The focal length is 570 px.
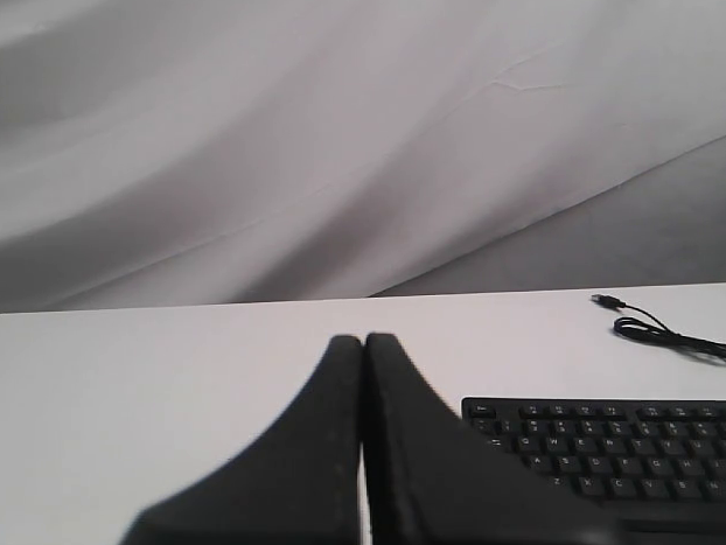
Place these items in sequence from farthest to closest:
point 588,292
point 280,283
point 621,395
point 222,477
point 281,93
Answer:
point 280,283
point 281,93
point 588,292
point 621,395
point 222,477

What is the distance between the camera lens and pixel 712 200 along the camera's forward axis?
26.19 inches

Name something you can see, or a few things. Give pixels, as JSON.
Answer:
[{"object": "thin black USB cable", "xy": [664, 334]}]

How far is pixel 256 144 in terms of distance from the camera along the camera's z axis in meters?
0.667

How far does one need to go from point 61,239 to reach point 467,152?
0.518 m

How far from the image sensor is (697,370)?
40.8 centimetres

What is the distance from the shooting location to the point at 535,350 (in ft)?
1.503

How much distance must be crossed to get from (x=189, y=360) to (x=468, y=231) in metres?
0.368

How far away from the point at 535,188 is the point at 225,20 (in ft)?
1.298

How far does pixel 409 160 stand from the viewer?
0.667 meters

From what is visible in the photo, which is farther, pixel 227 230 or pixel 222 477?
pixel 227 230

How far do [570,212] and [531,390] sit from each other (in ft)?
1.139

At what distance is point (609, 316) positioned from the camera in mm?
485

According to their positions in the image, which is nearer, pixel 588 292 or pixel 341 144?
pixel 588 292

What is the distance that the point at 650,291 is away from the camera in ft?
1.703

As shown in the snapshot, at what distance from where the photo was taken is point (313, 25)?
60.0cm

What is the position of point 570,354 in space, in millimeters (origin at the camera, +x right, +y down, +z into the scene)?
(158, 62, 446)

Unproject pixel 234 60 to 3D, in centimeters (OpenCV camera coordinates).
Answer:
(-14.1, -23.3, 62.2)
